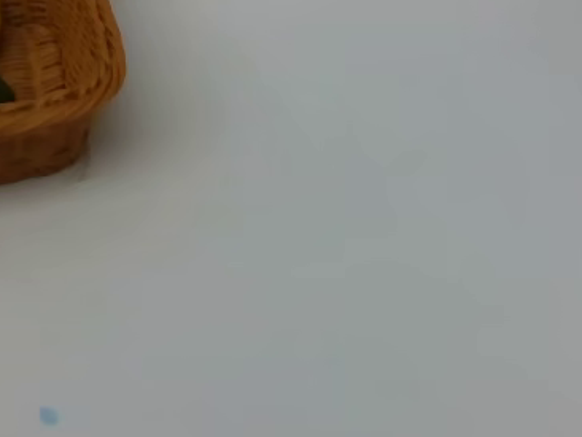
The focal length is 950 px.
Estimate the camera's range to the point at 568,402. Round it.
=> 42 centimeters.
How far does the camera sit from the point at 309,86? Round it.
=> 58 centimeters.
Please estimate how far the point at 568,402 lies from the point at 441,235. Round it.
=> 11 centimeters.
Give me the depth of the point at 40,127. Round it.
=> 47 centimeters.
Compute the depth of the point at 201,261 in camera coordinates. Round it.
=> 48 centimeters.
Give me the range from the camera to the point at 441,235. Round it.
=> 49 centimeters.
